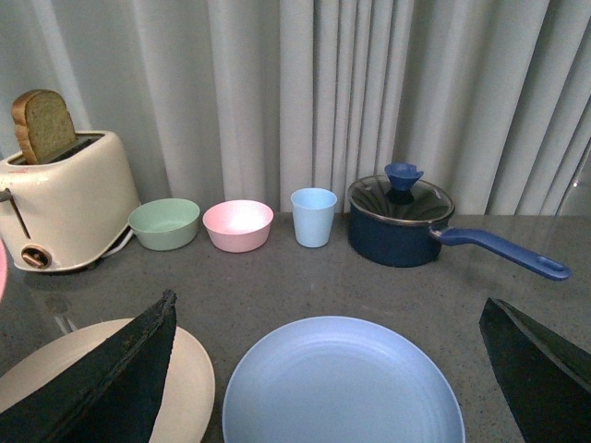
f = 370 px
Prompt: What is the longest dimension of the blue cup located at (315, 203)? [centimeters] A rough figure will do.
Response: 10 centimeters

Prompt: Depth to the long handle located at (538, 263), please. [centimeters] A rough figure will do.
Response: 43 centimeters

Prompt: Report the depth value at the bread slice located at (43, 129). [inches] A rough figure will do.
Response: 21 inches

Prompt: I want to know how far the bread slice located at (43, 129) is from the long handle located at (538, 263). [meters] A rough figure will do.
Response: 0.69 meters

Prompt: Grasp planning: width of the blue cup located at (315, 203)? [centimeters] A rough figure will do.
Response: 6 centimeters

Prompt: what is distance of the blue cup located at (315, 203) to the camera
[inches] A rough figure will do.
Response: 25 inches

